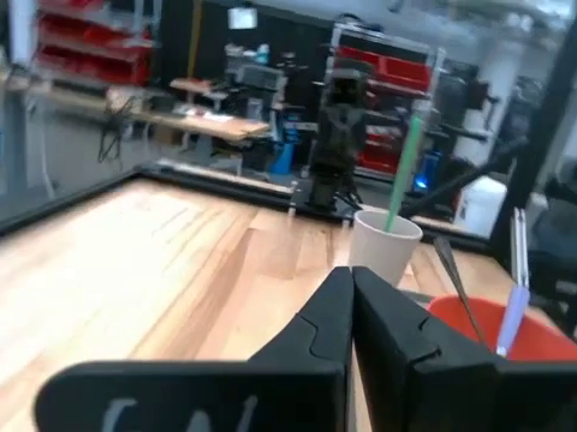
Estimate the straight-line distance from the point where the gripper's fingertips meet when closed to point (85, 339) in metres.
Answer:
0.321

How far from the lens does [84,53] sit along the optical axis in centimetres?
402.7

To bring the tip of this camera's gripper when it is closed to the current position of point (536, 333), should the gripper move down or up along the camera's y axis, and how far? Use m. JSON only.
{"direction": "down", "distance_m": 0.097}

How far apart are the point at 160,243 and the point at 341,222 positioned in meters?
0.355

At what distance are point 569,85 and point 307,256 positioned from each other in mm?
544

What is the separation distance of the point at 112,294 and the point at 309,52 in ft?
13.867

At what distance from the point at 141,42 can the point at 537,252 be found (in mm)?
4193

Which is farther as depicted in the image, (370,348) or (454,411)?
(370,348)

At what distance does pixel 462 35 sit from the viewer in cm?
402.0

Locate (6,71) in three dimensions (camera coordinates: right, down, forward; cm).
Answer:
(-157.8, -81.4, 230.5)

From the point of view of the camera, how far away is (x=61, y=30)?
12.976 ft

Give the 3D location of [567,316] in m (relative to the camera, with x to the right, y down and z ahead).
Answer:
(0.570, 0.205, 0.744)

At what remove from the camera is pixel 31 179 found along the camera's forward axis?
2.892 m

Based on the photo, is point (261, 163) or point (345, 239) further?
point (261, 163)

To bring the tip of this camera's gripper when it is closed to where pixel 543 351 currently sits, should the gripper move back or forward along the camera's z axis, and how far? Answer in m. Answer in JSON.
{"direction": "forward", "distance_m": 0.247}

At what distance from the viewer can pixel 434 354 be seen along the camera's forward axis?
0.058 metres

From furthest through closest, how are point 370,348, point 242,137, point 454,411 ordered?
point 242,137 → point 370,348 → point 454,411

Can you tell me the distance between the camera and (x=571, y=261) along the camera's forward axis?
2.484 feet

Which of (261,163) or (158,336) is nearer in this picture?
(158,336)

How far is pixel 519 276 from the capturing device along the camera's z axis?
65.7 cm

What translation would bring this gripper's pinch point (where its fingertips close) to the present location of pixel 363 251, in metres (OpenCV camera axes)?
(0.070, 0.021, 0.341)

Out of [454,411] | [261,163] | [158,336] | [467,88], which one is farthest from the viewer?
[467,88]

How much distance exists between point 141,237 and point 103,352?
0.778 ft

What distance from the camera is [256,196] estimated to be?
0.789m

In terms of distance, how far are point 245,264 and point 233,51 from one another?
410.6cm

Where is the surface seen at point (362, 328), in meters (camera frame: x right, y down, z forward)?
(0.017, 0.025, 0.087)

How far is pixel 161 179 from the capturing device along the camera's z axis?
79.2 cm
